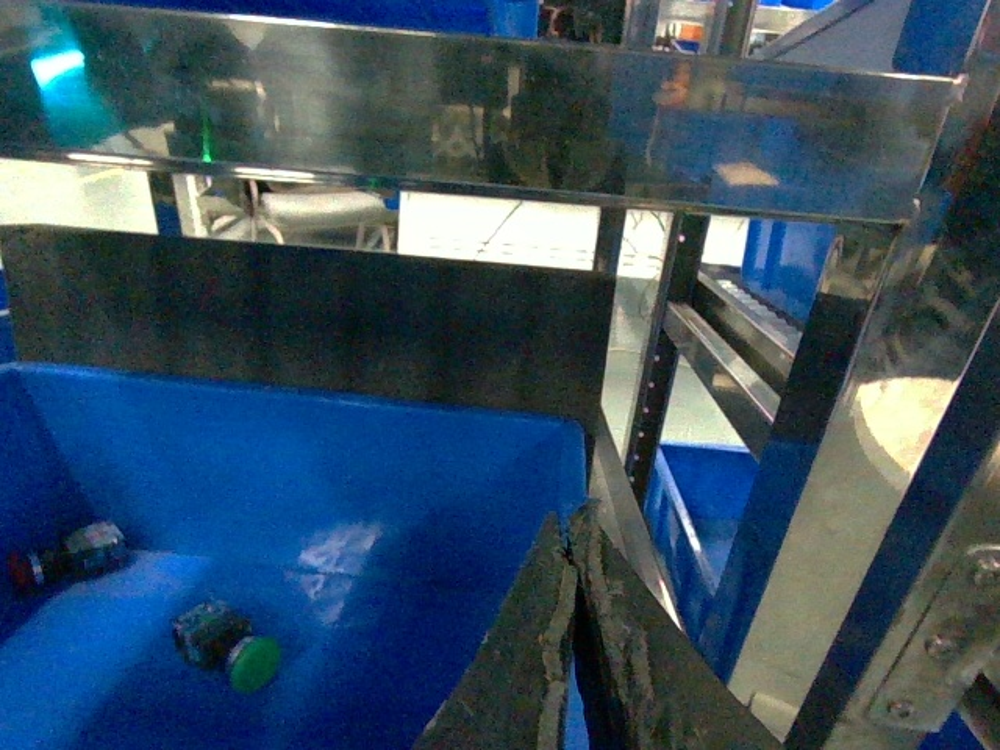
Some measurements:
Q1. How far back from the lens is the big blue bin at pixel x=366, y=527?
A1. Roughly 52.4 centimetres.

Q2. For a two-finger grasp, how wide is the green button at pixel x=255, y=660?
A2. About 3.4 centimetres.

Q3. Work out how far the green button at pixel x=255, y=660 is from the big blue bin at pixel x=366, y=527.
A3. Straight line: 13.3 centimetres.

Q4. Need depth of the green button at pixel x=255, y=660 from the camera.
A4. Maybe 42.2 centimetres.

